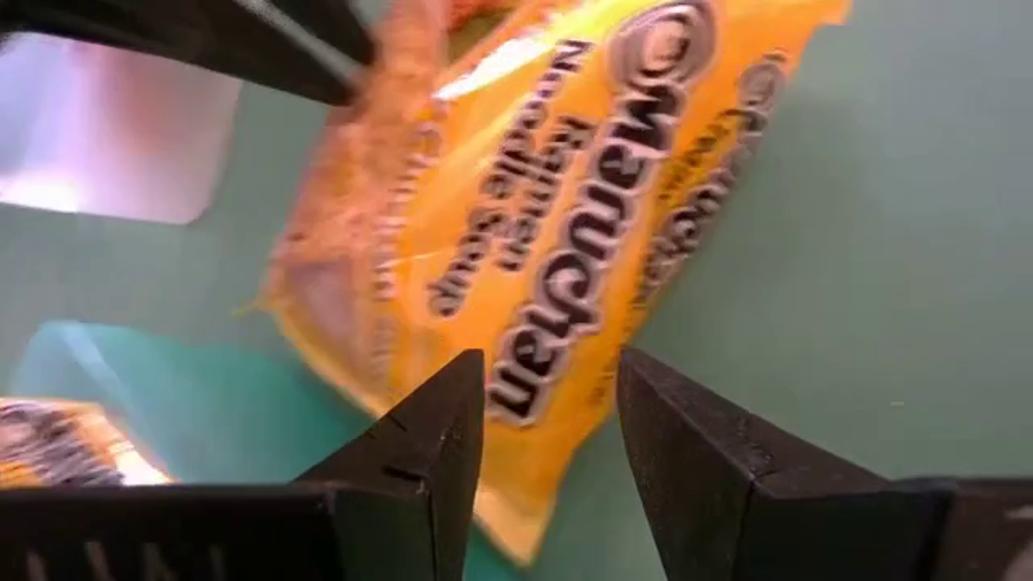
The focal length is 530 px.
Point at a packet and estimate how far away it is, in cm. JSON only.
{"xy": [549, 242], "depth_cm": 12.0}
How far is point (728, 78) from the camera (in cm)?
11.0
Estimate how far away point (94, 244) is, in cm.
28.9
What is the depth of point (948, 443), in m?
0.111
